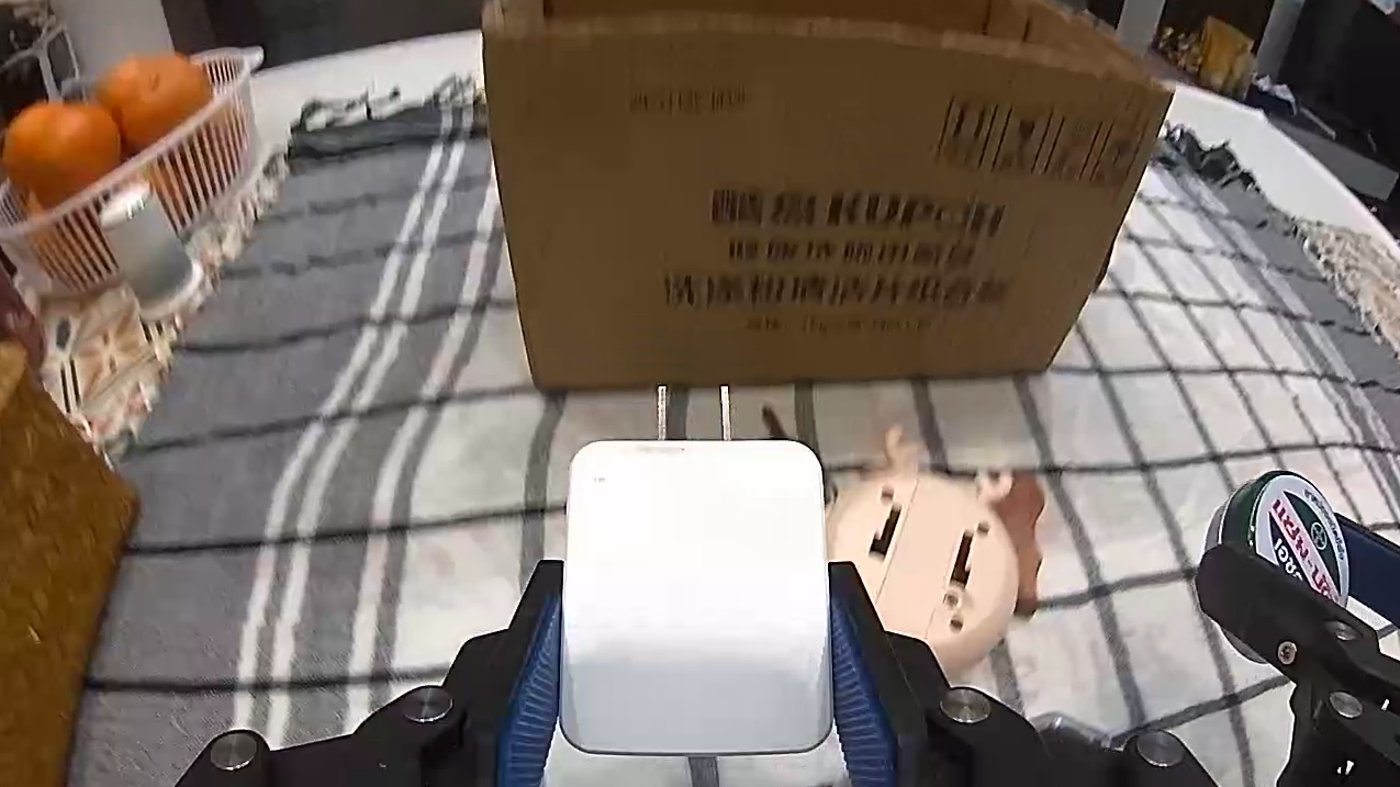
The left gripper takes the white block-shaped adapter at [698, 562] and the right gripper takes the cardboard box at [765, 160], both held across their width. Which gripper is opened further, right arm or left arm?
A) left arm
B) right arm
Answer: B) right arm
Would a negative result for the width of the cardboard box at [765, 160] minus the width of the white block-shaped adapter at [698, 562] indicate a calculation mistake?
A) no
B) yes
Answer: B) yes
